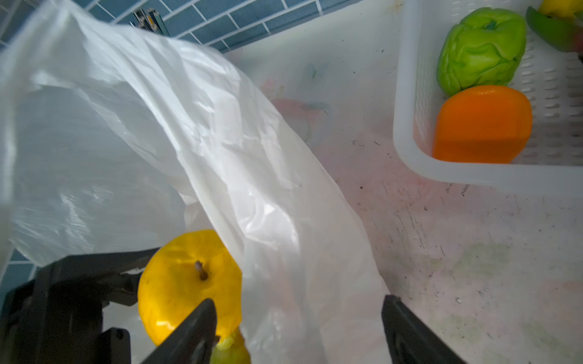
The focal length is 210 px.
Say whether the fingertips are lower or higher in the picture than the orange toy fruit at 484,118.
lower
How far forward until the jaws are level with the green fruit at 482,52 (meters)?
0.155 meters
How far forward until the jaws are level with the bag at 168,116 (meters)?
0.033 meters
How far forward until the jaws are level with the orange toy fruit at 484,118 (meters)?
0.124 meters
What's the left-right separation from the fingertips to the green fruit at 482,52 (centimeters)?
17.0 centimeters right
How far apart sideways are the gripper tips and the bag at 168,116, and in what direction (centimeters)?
5.4 centimeters left
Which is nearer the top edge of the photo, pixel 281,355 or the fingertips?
the fingertips
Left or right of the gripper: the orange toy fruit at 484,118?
right
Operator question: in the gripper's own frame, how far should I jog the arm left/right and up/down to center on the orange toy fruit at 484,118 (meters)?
0.167 meters right and 0.060 meters up
